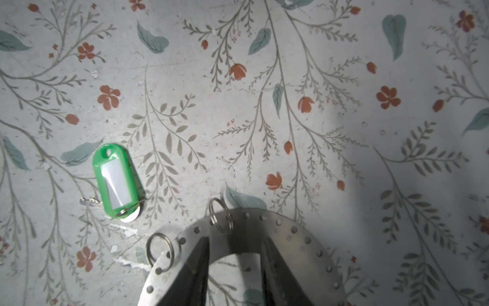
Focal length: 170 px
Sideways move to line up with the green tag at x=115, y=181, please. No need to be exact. Approximately 8 cm left.
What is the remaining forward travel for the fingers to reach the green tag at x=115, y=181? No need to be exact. That'd be 3 cm.
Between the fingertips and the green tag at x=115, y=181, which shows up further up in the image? In the image, the green tag at x=115, y=181 appears further up.
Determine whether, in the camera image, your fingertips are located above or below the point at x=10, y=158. In the camera image, the fingertips are below the point at x=10, y=158.
